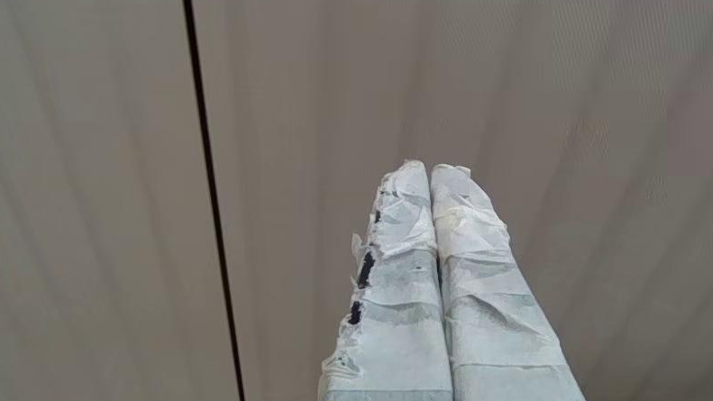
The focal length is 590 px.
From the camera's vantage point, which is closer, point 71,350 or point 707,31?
point 707,31

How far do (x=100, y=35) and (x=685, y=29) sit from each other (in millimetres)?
289

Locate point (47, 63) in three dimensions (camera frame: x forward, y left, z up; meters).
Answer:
(0.317, 0.163, 0.072)

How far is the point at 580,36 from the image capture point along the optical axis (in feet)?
0.93

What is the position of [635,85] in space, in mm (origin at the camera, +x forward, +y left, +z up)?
(300, -145, 60)

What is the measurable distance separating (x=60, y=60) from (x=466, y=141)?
0.22 metres

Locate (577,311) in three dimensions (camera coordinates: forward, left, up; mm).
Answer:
(430, -166, -84)

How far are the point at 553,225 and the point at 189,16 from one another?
247 mm

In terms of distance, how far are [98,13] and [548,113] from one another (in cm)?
23.6

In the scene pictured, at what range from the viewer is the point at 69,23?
300 millimetres

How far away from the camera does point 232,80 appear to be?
1.035ft

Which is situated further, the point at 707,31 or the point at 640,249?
the point at 640,249

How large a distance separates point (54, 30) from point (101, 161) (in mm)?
86

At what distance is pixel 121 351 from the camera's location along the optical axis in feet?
1.70

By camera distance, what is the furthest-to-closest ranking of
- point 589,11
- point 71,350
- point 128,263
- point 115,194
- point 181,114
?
point 71,350
point 128,263
point 115,194
point 181,114
point 589,11

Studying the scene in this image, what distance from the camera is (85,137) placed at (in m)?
0.35

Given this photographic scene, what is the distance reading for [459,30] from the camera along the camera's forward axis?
28.6 centimetres

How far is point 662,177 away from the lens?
33.9cm

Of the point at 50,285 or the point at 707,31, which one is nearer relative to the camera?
the point at 707,31

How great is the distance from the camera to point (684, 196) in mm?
348

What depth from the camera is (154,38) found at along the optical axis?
30.2cm

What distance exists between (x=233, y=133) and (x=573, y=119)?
0.625ft

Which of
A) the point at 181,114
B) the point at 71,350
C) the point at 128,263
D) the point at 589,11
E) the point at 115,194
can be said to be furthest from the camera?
the point at 71,350
